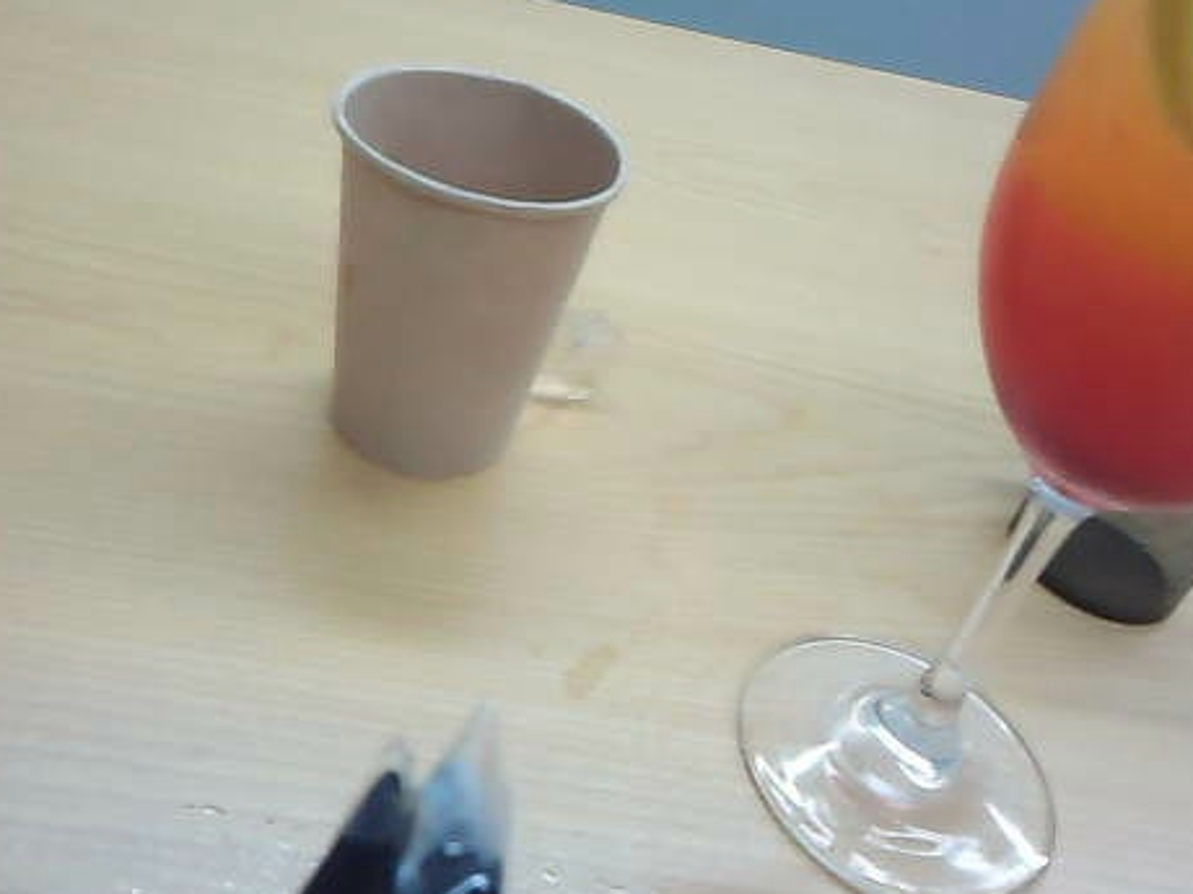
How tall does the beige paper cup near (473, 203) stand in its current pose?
Its top is 0.093 metres up.
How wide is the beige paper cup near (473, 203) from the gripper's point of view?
I'd say 0.060 metres.
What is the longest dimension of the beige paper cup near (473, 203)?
0.108 metres.
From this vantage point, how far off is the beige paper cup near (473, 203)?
0.261 metres.
